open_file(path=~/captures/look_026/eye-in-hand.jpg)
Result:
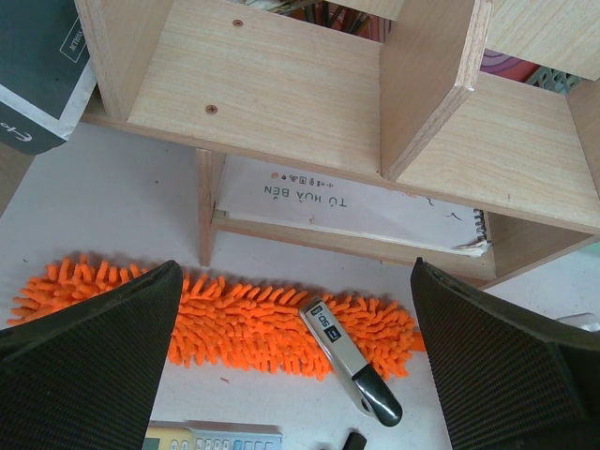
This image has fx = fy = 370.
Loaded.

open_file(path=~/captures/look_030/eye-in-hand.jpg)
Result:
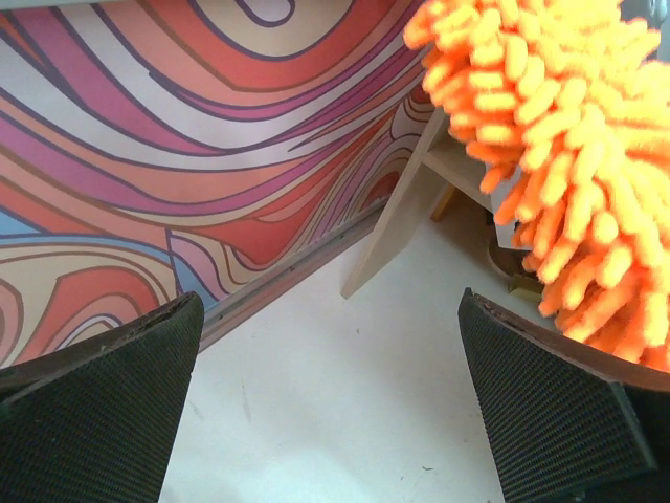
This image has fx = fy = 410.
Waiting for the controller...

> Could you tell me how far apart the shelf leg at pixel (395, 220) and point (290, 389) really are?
0.218 metres
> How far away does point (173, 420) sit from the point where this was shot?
0.122 metres
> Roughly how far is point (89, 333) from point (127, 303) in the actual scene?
0.044 metres
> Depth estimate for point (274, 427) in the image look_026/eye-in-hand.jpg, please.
0.396 metres
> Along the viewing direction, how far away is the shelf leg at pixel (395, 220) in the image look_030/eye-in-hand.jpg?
0.449 metres
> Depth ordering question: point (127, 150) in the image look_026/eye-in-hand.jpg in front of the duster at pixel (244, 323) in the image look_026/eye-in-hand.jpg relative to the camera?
no
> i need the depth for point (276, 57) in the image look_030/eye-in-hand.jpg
0.328 metres
